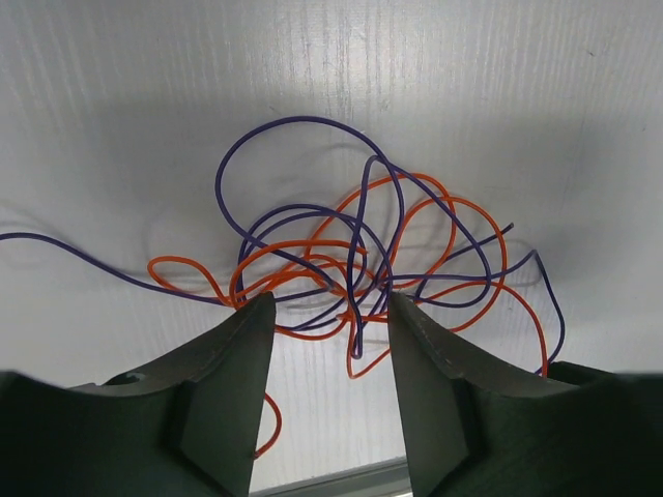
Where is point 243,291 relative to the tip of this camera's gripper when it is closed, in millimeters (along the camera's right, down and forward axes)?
(-31, -4, 21)

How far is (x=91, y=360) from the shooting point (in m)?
0.173

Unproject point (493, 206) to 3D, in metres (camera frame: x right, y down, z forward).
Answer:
(0.075, -0.023, 0.174)

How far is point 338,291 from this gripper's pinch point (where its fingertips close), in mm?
33

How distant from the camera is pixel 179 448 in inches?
2.38

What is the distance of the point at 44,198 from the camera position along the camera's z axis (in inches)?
5.47

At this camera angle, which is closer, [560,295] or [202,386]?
[202,386]

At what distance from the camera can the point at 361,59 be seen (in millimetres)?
138

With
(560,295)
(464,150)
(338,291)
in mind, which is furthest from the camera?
(560,295)

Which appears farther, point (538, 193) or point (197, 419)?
point (538, 193)

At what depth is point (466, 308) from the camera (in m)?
0.200

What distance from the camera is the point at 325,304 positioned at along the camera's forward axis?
7.22 inches

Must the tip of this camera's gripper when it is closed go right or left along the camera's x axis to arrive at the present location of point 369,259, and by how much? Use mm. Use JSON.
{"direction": "right", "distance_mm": 22}

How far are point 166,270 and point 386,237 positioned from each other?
0.092 metres

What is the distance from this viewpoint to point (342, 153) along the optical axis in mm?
152

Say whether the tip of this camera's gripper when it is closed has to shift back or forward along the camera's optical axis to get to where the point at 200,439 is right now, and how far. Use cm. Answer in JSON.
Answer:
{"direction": "back", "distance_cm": 8.0}

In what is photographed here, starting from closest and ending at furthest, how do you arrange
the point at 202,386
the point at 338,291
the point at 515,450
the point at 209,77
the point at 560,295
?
the point at 515,450, the point at 202,386, the point at 209,77, the point at 338,291, the point at 560,295

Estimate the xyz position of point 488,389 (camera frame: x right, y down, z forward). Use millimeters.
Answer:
(26, 20, 62)

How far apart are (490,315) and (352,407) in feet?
0.289

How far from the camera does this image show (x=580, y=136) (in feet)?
0.536

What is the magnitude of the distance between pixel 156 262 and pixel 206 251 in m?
0.019

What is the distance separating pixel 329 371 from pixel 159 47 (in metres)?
0.155

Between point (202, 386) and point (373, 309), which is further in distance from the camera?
point (373, 309)

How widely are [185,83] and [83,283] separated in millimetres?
86

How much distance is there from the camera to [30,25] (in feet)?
0.382

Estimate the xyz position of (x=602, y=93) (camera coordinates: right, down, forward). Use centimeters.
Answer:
(11.3, -6.7, 15.6)
